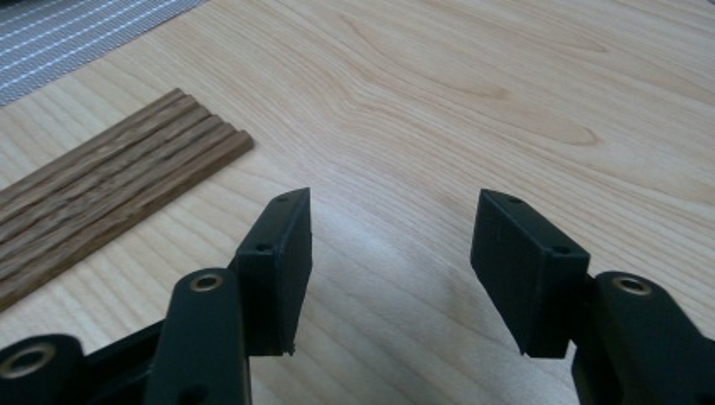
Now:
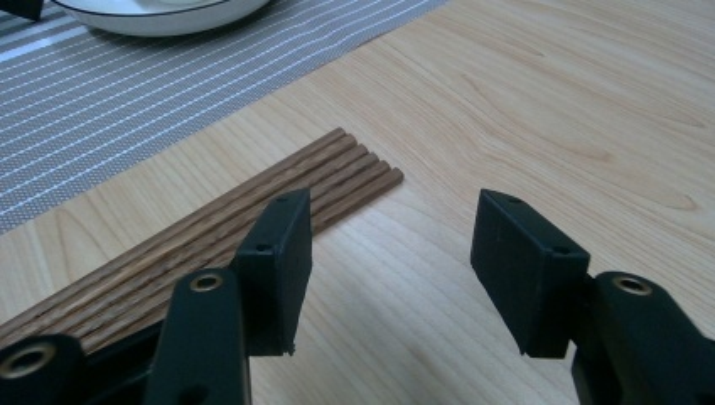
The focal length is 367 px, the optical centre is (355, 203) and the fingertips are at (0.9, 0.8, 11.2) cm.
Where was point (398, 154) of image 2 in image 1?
[253, 113]
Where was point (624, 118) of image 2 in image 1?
[523, 49]
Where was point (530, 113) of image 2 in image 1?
[416, 52]
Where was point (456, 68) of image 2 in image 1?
[334, 9]
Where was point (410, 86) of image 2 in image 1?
[277, 34]
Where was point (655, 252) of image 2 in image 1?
[551, 197]
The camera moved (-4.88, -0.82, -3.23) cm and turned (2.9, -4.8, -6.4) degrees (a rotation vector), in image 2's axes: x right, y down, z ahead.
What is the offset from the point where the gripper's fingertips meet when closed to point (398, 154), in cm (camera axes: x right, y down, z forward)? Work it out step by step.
In image 1: (253, 113)
Lens distortion: small
Without the rotation = (253, 113) rotated by (-2.9, 4.8, 6.4) degrees = (296, 125)
Shift in x = 296 - 398 = -102 px
Pixels from centre = 296 - 355 = -59 px
Depth = (focal length · move right - pixels from centre · move ahead) / shift = (367 · (-4.88) - (-59) · (-3.23)) / (-102) = (-1790.96 - 190.57) / (-102) = -1981.53 / (-102) = 19.4 cm
Right of the camera = (x - centre x) · depth / focal length = (398 - 355) · 19.4 / 367 = 2.3 cm
Down from the camera = (y - centre y) · depth / focal length = (154 - 203) · 19.4 / 367 = -2.6 cm
From the fingertips = (right, down, depth) - fingertips = (2.3, -2.6, 19.4) - (0.9, 0.8, 11.2) = (1.4, -3.4, 8.2) cm
Between the fingers? no
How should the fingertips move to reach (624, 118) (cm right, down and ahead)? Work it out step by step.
In image 1: (523, 49)
Lens distortion: small
Without the rotation = (523, 49) rotated by (-2.9, 4.8, 6.4) degrees = (574, 86)
Shift in x = 574 - 624 = -50 px
Pixels from centre = 574 - 355 = 219 px
Depth = (focal length · move right - pixels from centre · move ahead) / shift = (367 · (-4.88) - 219 · (-3.23)) / (-50) = (-1790.96 - (-707.37)) / (-50) = -1083.59 / (-50) = 21.7 cm
Right of the camera ≈ 16.1 cm
Down from the camera ≈ -5.0 cm
From the fingertips = (right, down, depth) - fingertips = (16.1, -5.0, 21.7) - (0.9, 0.8, 11.2) = (15.2, -5.8, 10.5) cm
Between the fingers? no
